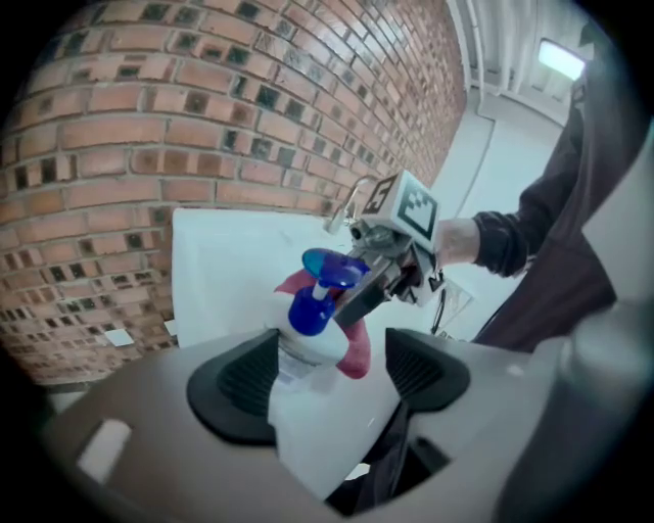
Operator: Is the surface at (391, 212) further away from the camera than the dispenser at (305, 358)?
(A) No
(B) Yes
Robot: (B) Yes
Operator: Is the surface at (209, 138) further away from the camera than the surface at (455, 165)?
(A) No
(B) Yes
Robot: (A) No
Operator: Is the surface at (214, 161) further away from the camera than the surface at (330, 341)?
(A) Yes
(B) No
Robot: (A) Yes
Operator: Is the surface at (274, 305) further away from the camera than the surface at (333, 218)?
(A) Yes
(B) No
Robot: (B) No
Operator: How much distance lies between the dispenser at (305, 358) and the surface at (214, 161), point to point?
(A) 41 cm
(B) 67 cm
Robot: (A) 41 cm
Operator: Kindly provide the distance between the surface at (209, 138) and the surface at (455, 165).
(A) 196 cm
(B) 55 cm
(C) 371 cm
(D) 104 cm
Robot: (A) 196 cm
